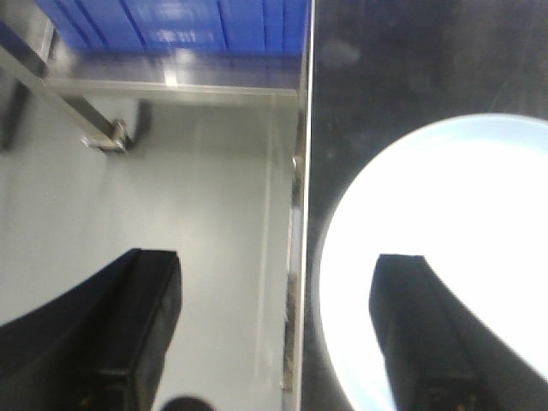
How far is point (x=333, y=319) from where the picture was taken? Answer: The depth is 0.210 m.
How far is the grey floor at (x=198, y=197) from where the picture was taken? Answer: The depth is 1.064 m.
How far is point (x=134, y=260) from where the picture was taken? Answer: The depth is 0.106 m.
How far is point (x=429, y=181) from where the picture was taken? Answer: The depth is 0.240 m.
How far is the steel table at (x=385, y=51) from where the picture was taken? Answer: The depth is 0.261 m.
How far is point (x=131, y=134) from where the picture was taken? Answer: The depth is 1.117 m.
